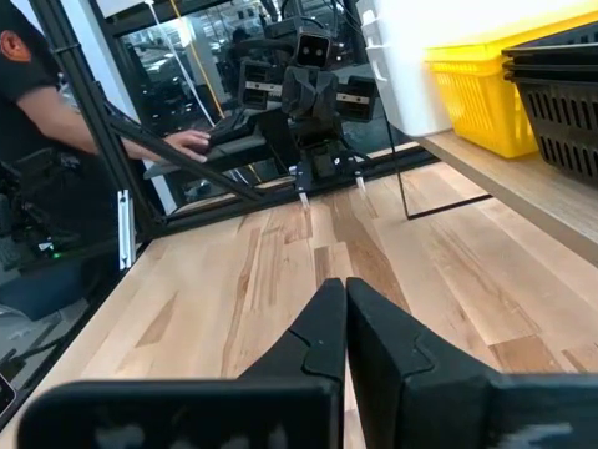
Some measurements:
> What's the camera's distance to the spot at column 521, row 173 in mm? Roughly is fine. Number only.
225
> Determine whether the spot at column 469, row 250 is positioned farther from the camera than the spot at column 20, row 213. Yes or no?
No.
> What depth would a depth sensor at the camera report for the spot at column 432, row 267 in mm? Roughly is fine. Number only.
436
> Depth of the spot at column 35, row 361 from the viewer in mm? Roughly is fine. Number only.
475
